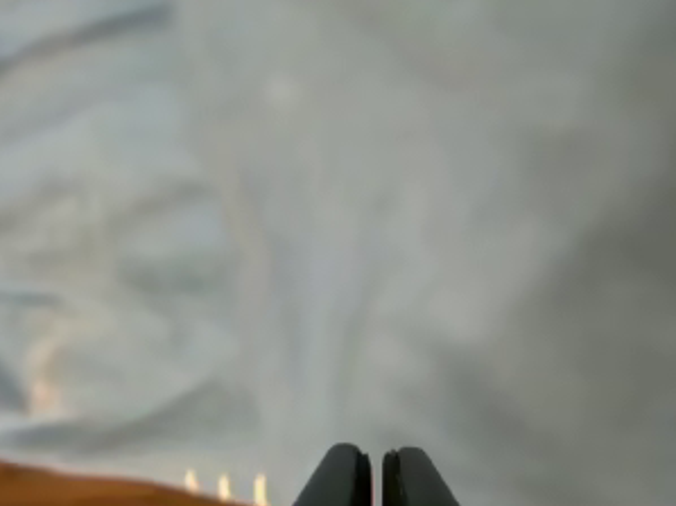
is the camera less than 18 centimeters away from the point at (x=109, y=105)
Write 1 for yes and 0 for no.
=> 0
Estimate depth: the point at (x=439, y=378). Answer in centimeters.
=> Approx. 20.5 centimeters
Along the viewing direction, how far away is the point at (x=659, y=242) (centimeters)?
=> Approx. 17.6 centimeters
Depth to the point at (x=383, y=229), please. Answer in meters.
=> Approx. 0.204 meters
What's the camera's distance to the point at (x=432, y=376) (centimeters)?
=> Approx. 20.5 centimeters
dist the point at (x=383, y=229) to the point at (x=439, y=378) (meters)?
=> Approx. 0.044 meters
